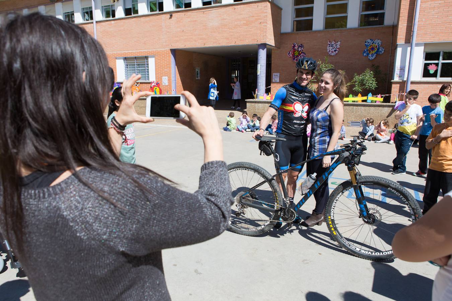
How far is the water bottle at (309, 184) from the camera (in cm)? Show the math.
Opposite edges: (316, 174), (299, 192)
True size ~ 27.4 cm
Apparent size = sqrt((316 - 299)**2 + (192 - 174)**2) = 25 px
Focal length ~ 310 px
Depth = focal length * true size / apparent size = 310 * 27.4 / 25 = 339.8 cm
